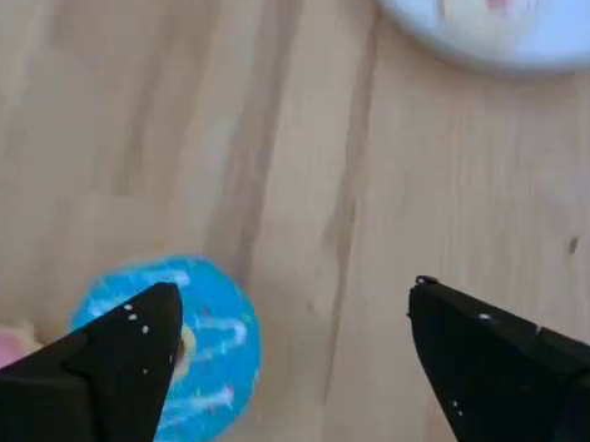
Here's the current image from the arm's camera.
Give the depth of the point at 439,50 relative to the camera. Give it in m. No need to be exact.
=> 0.23 m
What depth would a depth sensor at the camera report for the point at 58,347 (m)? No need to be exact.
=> 0.06 m
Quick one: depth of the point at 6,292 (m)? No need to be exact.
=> 0.18 m
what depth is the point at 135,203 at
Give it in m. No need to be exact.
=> 0.20 m
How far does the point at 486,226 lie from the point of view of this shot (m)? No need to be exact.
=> 0.22 m
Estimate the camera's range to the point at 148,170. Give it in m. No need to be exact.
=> 0.20 m
